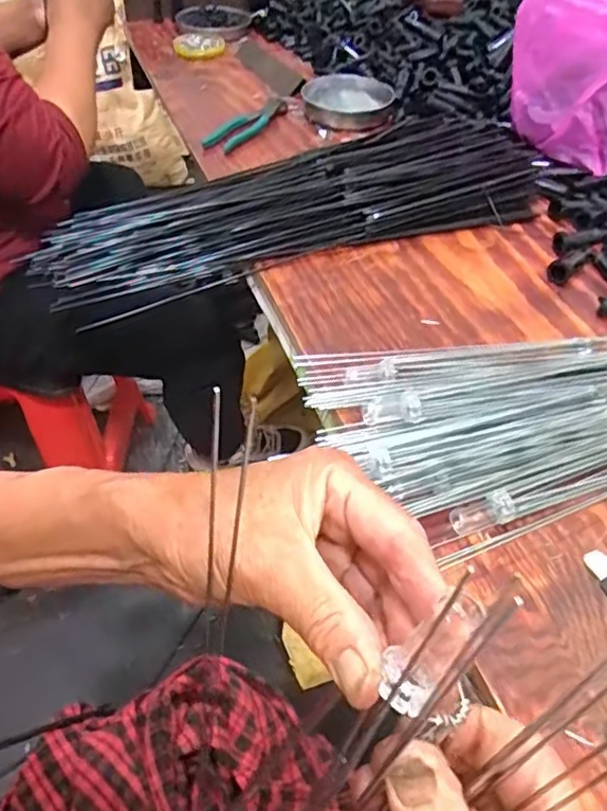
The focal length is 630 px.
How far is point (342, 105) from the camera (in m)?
0.887
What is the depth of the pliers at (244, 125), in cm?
86.8
